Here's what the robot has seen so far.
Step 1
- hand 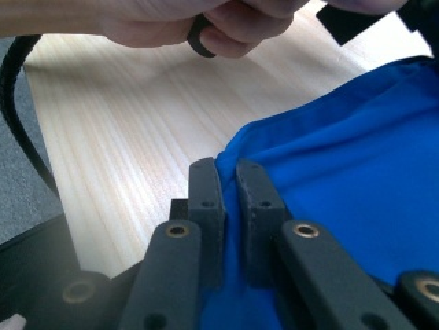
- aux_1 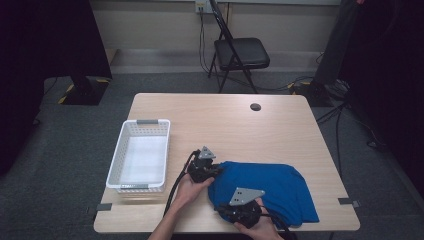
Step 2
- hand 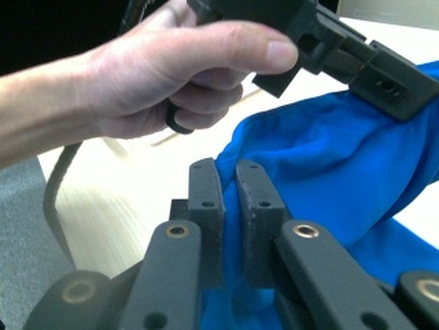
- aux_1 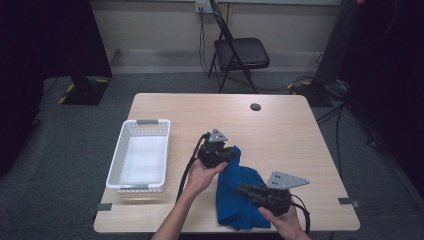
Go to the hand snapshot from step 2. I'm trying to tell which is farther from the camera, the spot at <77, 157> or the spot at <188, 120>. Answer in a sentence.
Of the spot at <77, 157> and the spot at <188, 120>, the one sitting further away is the spot at <77, 157>.

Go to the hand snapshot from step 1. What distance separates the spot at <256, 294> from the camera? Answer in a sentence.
The estimated depth of the spot at <256, 294> from the camera is 0.09 m.

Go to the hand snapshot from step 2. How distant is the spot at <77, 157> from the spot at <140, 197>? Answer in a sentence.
Between the spot at <140, 197> and the spot at <77, 157>, the distance is 0.12 m.

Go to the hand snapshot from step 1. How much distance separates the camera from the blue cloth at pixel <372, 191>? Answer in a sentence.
Along the camera's viewing axis, the blue cloth at pixel <372, 191> is 0.11 m out.

